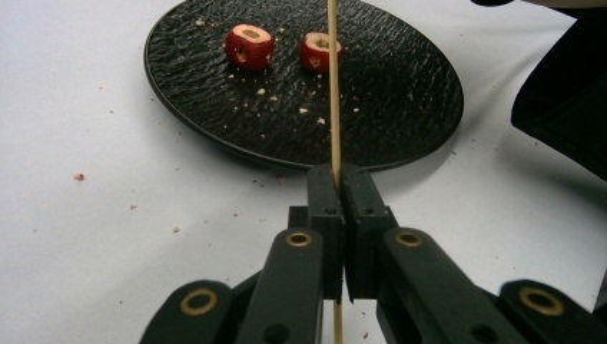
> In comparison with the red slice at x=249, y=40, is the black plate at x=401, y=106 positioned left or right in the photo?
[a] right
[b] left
[a] right
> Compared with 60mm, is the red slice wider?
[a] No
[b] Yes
[a] No
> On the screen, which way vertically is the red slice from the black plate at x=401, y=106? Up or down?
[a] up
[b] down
[a] up
